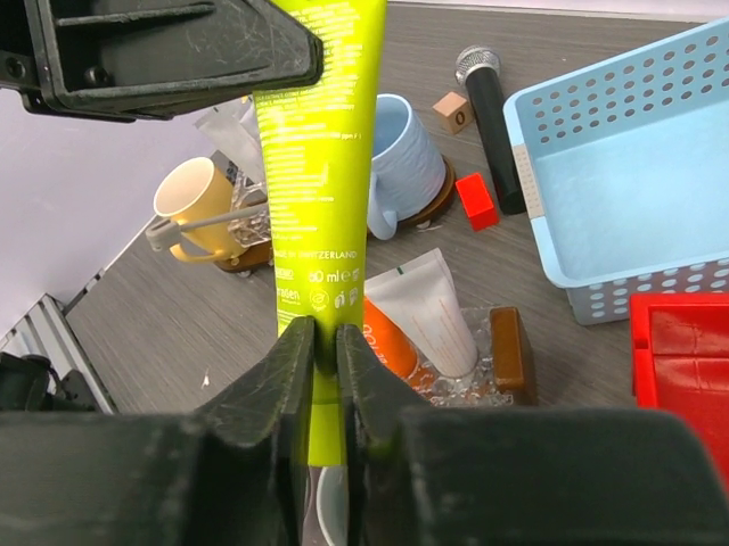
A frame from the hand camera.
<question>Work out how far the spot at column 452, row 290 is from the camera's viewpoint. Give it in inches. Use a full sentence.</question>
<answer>The distance from the camera to the spot at column 452, row 290 is 11.6 inches.</answer>
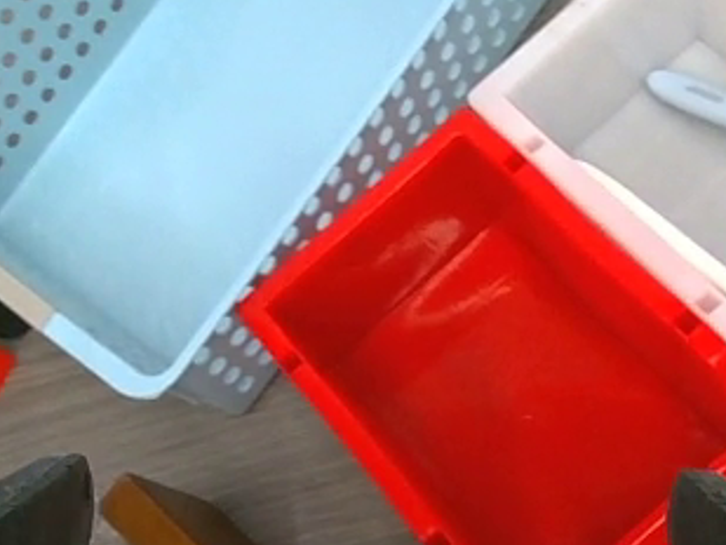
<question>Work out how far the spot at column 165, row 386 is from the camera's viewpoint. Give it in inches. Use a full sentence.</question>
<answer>The distance from the camera to the spot at column 165, row 386 is 15.2 inches.</answer>
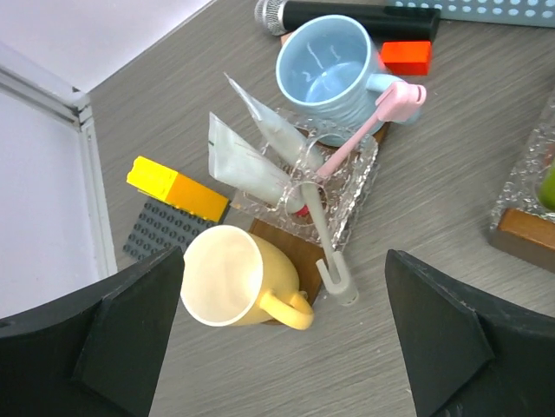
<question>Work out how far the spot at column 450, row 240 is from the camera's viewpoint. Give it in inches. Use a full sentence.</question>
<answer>The distance from the camera to the spot at column 450, row 240 is 13.9 inches.</answer>
